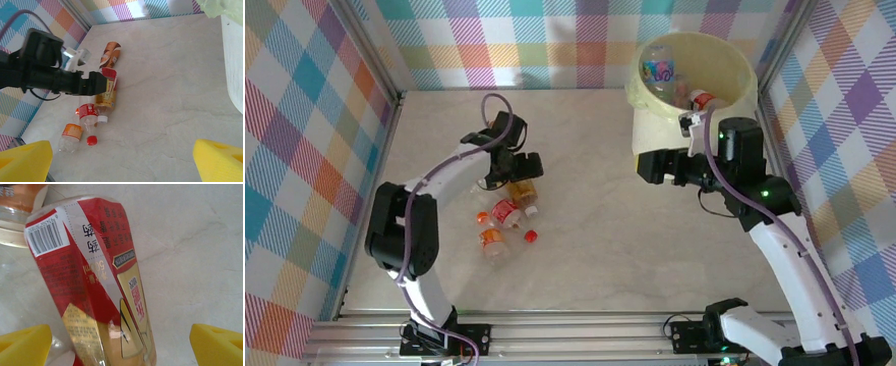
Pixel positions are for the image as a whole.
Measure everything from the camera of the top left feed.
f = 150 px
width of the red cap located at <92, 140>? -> About 3.1 cm, judging by the image.
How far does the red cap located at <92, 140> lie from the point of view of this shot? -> Its depth is about 43.3 cm.
